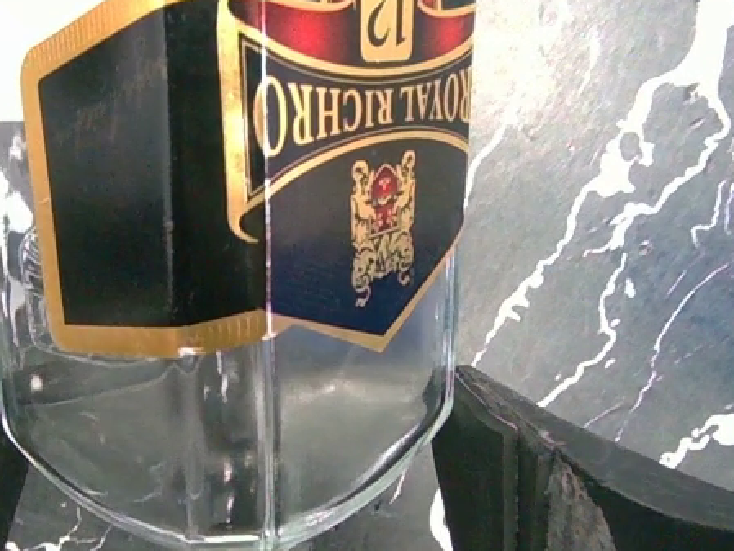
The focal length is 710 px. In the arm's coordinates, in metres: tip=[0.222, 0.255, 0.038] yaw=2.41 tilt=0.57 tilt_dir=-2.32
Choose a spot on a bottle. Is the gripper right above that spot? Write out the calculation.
Bottle: at (216, 43)
Spot straight below the gripper: (235, 380)
Gap right in the image ≈ 0.001 m
Gap up in the image ≈ 0.065 m
Image right, in the arm's axes = (cos(yaw), sin(yaw)) = (cos(2.41), sin(2.41)) = (-0.744, 0.668)
Image up, in the arm's axes = (-sin(yaw), cos(yaw)) = (-0.668, -0.744)
Move = gap right * image right + gap up * image up = 0.001 * (-0.744, 0.668) + 0.065 * (-0.668, -0.744) = (-0.044, -0.048) m
Goal = tip + move = (0.222, 0.255) + (-0.044, -0.048) = (0.178, 0.207) m
Length of the move = sqrt((-0.044)^2 + (-0.048)^2) = 0.065 m
Lined up (within 0.02 m)? 0.065 >= 0.02, so no
